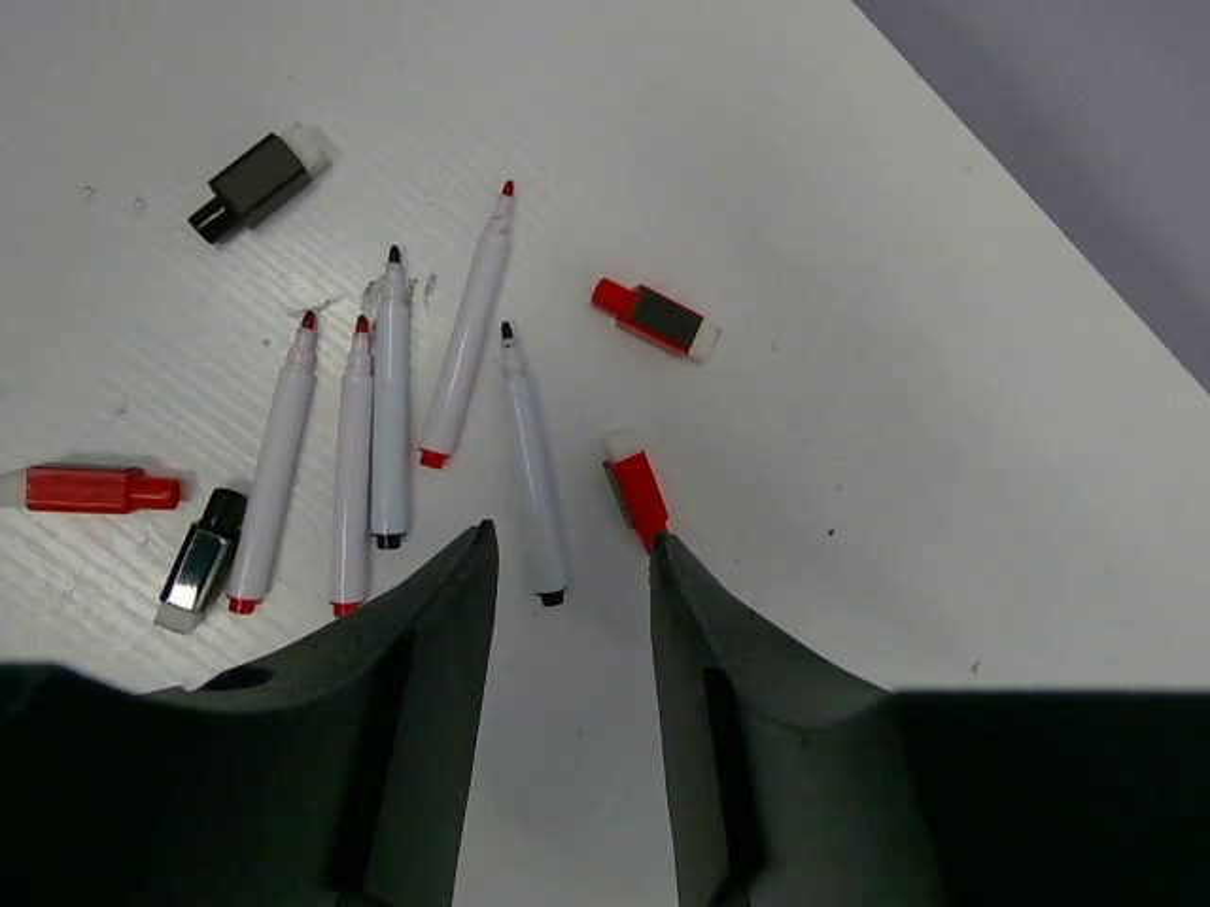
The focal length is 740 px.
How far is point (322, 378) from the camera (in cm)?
21.5
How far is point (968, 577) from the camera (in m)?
0.274
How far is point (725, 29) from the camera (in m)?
0.234
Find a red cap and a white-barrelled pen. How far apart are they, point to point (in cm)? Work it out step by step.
Red cap: pixel (65, 490), depth ~ 19.2 cm
White-barrelled pen: pixel (543, 520), depth ~ 23.3 cm
Gap across the image ~ 12.3 cm
Depth gap = 23.3 - 19.2 = 4.1 cm
Straight-line distance = sqrt(gap across the image**2 + depth gap**2) = sqrt(12.3**2 + 4.1**2) = 13.0 cm
